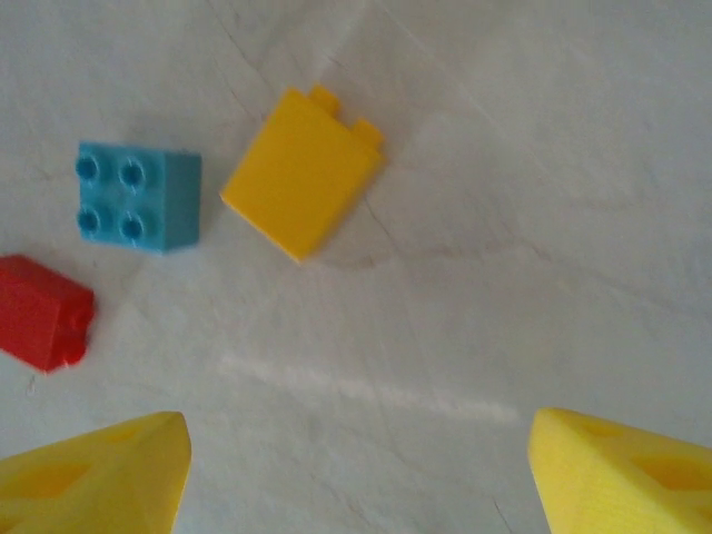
The distance from the camera to the yellow brick at (307, 166) is 12.2cm.
The estimated width of the yellow brick at (307, 166) is 3.3cm.
